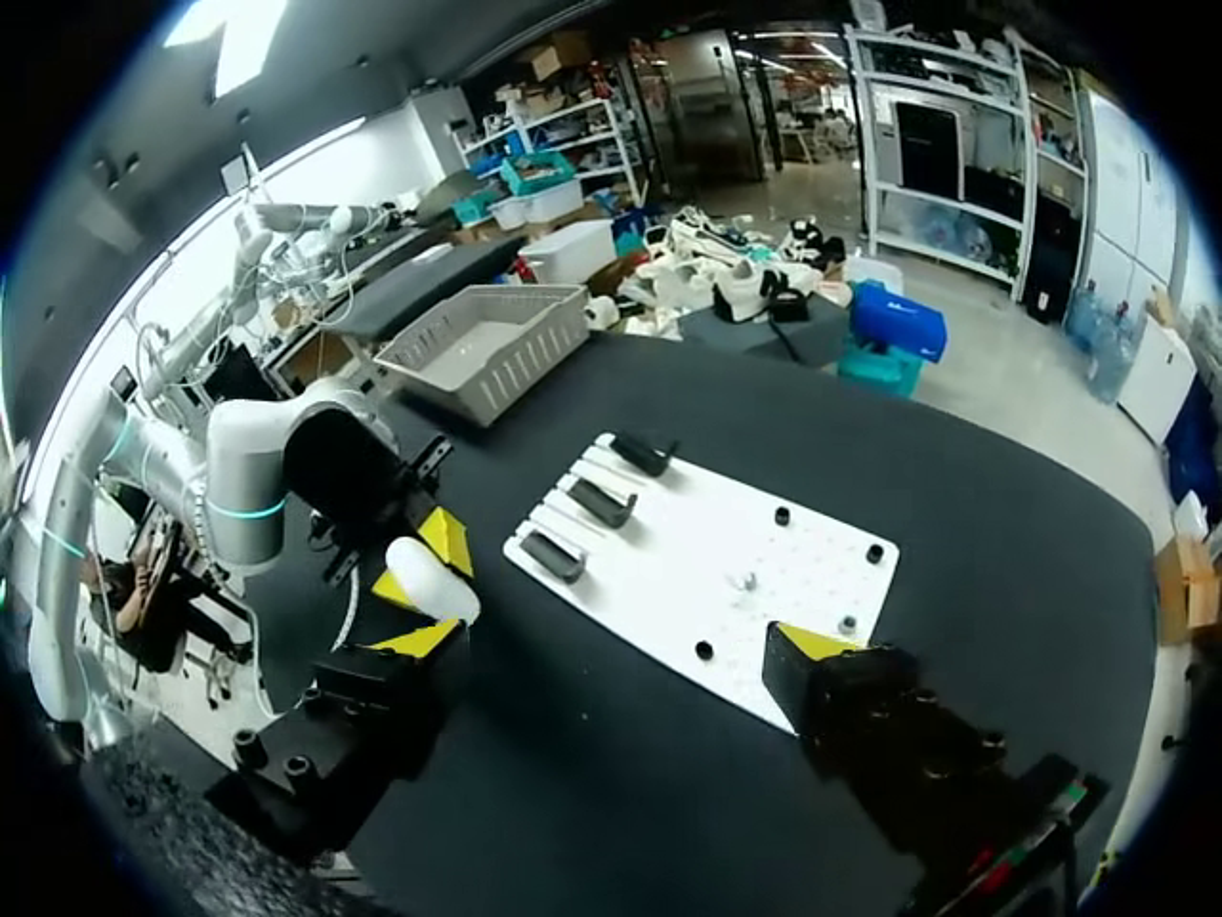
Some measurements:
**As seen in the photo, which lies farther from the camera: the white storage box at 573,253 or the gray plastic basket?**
the white storage box

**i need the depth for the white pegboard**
28.7 cm

